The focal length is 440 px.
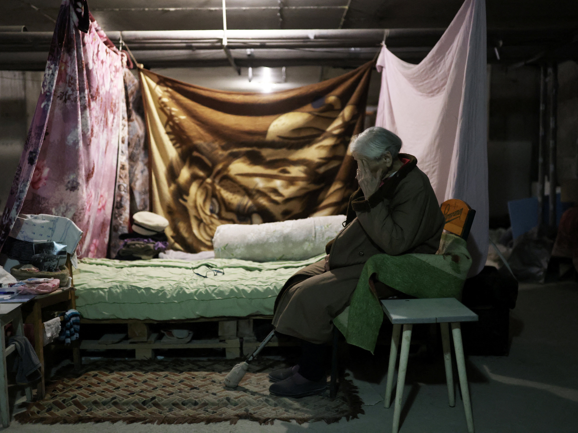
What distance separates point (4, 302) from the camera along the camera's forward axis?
2125mm

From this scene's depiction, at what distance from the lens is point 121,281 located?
2737 mm

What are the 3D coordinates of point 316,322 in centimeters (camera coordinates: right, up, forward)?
(13, -51, 214)

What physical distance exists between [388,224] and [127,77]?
9.32 ft

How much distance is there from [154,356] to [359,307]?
4.66ft

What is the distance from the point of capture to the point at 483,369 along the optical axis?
2583 millimetres

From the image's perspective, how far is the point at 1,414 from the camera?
6.60ft

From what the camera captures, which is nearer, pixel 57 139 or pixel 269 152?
pixel 57 139

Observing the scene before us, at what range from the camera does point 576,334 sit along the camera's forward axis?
316 centimetres

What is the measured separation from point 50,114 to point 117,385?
1724 mm

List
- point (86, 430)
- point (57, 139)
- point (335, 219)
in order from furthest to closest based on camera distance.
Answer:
point (335, 219) → point (57, 139) → point (86, 430)

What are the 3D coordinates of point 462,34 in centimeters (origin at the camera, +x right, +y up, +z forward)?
(100, 105, 255)

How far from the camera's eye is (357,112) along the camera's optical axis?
12.9ft

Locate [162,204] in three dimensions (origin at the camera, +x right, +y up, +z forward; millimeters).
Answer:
(-1130, 108, 3947)

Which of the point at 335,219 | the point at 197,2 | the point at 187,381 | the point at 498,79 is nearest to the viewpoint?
the point at 187,381

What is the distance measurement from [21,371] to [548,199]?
6062 mm

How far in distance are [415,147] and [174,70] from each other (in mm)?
4346

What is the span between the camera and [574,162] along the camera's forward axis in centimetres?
574

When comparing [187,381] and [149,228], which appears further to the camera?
[149,228]

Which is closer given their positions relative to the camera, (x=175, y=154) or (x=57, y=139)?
(x=57, y=139)

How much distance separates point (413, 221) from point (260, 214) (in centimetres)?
209

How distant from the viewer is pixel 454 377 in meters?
2.47

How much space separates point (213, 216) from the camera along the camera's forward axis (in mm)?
3959
